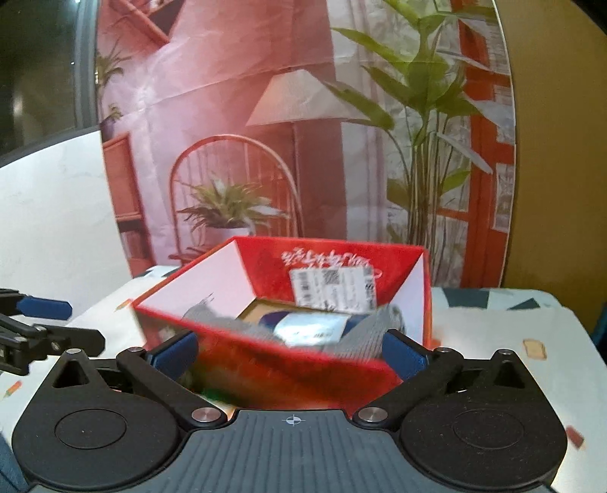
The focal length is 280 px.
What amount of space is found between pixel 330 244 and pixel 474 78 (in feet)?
1.534

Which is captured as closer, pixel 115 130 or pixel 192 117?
pixel 192 117

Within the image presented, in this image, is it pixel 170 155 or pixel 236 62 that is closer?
pixel 236 62

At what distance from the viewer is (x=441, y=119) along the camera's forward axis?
18.00 inches

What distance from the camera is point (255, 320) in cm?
44.5

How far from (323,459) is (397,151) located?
594 mm

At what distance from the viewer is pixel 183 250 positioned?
0.851m

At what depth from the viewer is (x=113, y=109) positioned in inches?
28.11

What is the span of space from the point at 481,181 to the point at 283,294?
468mm

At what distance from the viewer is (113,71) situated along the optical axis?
0.651 meters

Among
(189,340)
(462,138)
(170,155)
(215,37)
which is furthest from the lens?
(170,155)

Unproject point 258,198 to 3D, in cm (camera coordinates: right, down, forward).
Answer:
(-8.0, -16.4, 68.7)

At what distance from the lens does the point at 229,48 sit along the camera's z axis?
1.743ft

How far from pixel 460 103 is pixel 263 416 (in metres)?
0.620

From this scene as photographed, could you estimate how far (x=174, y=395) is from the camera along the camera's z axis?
6.2 centimetres

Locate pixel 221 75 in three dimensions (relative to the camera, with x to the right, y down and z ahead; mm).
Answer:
(-169, -467, 570)

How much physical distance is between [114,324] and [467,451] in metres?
0.580

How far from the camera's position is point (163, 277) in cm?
65.6

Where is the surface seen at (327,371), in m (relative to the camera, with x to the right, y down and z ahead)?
(0.027, 0.077, 0.192)

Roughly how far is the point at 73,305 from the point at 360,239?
1233 mm

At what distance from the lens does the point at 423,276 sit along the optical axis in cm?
28.7

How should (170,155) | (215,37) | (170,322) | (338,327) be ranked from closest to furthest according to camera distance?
(170,322)
(338,327)
(215,37)
(170,155)

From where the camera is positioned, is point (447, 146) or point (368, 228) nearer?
point (447, 146)
